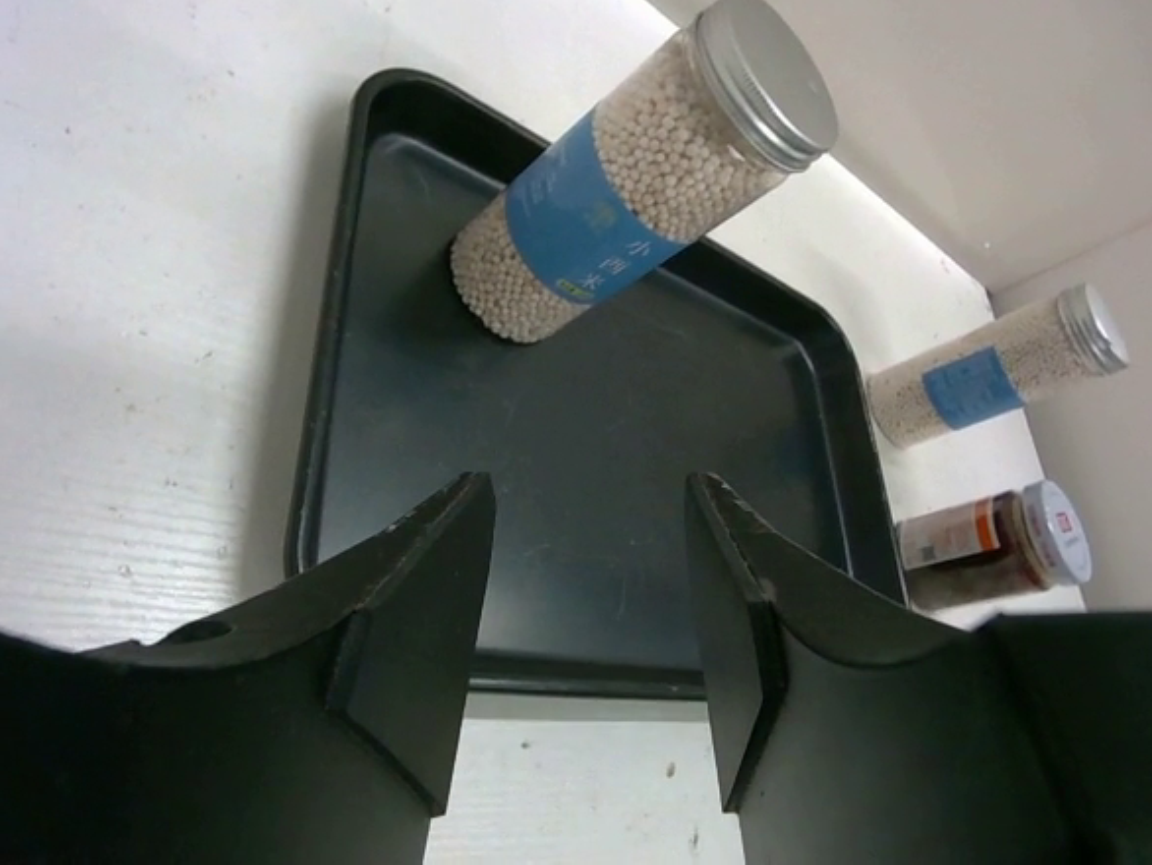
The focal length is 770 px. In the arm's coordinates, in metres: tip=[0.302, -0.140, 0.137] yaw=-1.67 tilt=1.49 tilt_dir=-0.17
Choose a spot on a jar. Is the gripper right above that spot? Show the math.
Jar: at (728, 113)
Going straight down, the gripper lands at: (309, 628)
Offset right in the image: about 0.034 m
Offset up in the image: about 0.128 m
Image right, in the arm's axes = (cos(yaw), sin(yaw)) = (cos(-1.67), sin(-1.67)) = (-0.099, -0.995)
Image up, in the arm's axes = (-sin(yaw), cos(yaw)) = (0.995, -0.099)
Move = offset right * image right + offset up * image up = 0.034 * (-0.099, -0.995) + 0.128 * (0.995, -0.099) = (0.124, -0.047) m
Target = tip + move = (0.302, -0.140) + (0.124, -0.047) = (0.426, -0.187) m
Length of the move = sqrt(0.124^2 + (-0.047)^2) = 0.133 m
Lined up (within 0.02 m)? 0.133 >= 0.02, so no
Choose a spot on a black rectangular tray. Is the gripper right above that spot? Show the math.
Black rectangular tray: at (710, 368)
Going straight down, the gripper lands at: (309, 628)
Offset right in the image: about 0.184 m
Offset up in the image: about 0.178 m
Image right, in the arm's axes = (cos(yaw), sin(yaw)) = (cos(-1.67), sin(-1.67)) = (-0.099, -0.995)
Image up, in the arm's axes = (-sin(yaw), cos(yaw)) = (0.995, -0.099)
Move = offset right * image right + offset up * image up = 0.184 * (-0.099, -0.995) + 0.178 * (0.995, -0.099) = (0.159, -0.201) m
Target = tip + move = (0.302, -0.140) + (0.159, -0.201) = (0.461, -0.341) m
Length of the move = sqrt(0.159^2 + (-0.201)^2) = 0.256 m
Lined up (within 0.02 m)? 0.256 >= 0.02, so no
